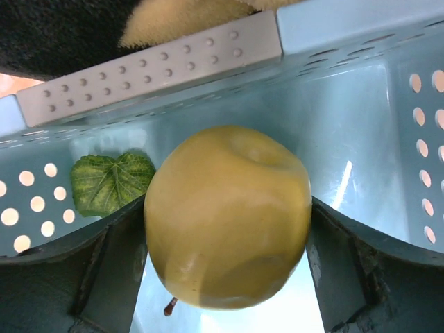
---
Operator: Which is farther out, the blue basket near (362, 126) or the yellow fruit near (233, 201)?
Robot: blue basket
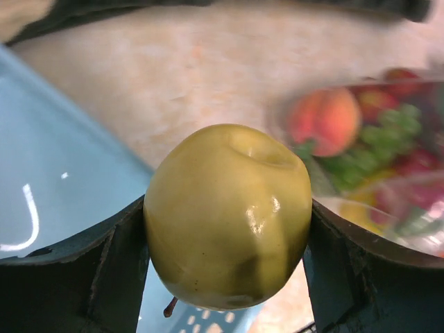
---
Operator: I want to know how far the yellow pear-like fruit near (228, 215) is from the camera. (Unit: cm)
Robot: 8.9
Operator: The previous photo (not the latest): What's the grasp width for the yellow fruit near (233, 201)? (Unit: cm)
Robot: 6.7
